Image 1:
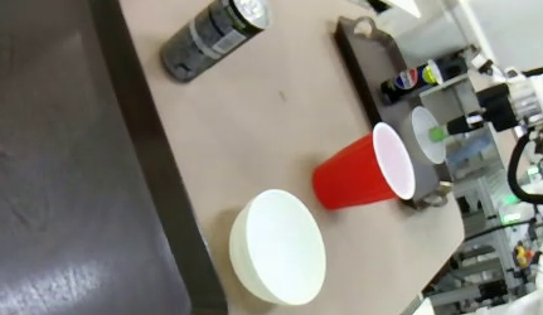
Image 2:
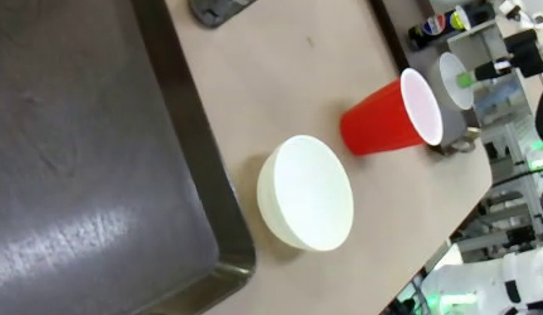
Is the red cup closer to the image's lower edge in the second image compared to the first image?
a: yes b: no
b
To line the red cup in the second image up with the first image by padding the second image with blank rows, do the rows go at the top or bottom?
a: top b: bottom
a
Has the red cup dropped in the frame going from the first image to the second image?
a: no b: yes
a
